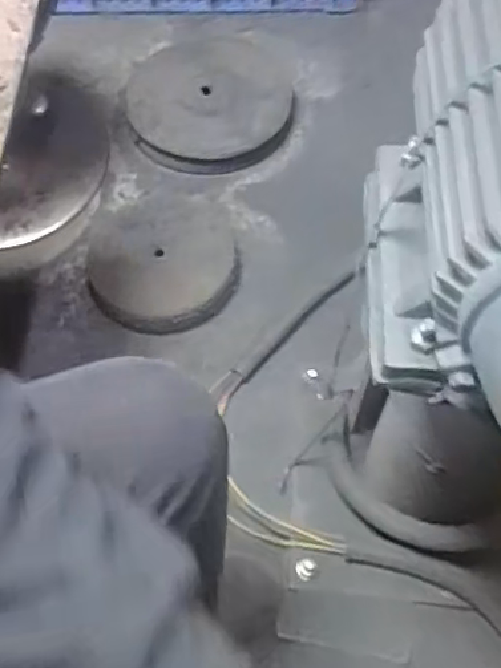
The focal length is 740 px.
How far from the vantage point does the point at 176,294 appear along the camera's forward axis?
41.15 inches

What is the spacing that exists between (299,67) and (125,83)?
1.072ft

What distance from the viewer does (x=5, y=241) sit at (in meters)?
1.146

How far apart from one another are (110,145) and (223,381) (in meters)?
0.482

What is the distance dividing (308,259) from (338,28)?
56.5 centimetres

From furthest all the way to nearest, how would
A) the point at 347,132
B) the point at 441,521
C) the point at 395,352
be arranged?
the point at 347,132 → the point at 441,521 → the point at 395,352

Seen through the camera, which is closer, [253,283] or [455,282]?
[455,282]

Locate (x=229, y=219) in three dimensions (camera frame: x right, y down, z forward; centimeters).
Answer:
(-3.6, -18.3, 116.6)

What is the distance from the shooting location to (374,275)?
54.6cm

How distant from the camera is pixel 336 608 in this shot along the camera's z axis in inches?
35.57

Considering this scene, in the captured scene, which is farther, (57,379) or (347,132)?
(347,132)

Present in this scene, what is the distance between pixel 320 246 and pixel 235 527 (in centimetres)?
45.4

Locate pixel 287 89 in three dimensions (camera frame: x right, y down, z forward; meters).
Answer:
(0.063, -0.431, 1.286)

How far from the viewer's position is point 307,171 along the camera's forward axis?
125.2 cm

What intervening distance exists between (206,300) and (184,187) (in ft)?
0.806

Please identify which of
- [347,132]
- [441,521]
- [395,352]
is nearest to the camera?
[395,352]

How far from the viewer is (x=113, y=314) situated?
3.440 feet

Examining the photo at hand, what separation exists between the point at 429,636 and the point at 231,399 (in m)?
0.366

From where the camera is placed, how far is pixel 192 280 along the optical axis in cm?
105.9

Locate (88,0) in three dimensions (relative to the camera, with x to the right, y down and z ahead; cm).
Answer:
(-32.9, -67.7, 143.7)

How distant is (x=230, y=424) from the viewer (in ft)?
3.331

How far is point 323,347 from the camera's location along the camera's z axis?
104.0 centimetres

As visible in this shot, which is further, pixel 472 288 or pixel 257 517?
pixel 257 517
